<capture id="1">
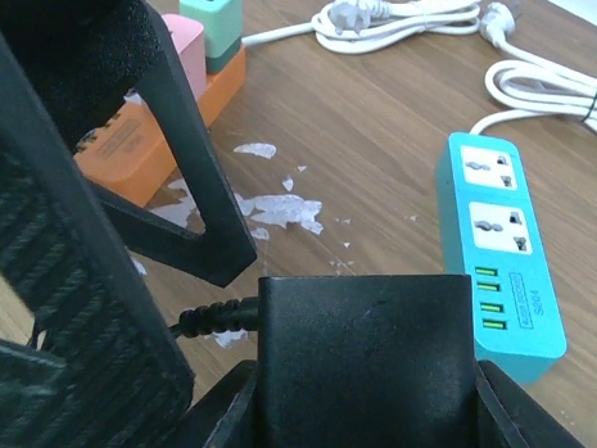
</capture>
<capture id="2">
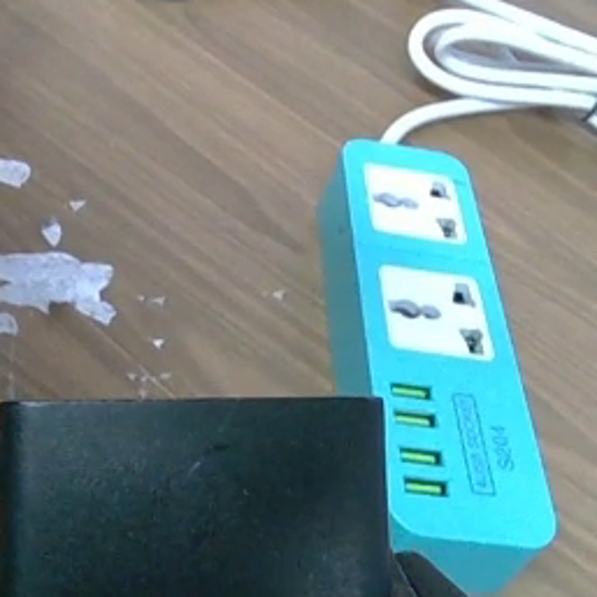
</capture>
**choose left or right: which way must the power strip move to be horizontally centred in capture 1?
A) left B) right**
A)

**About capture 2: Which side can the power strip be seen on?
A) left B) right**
B)

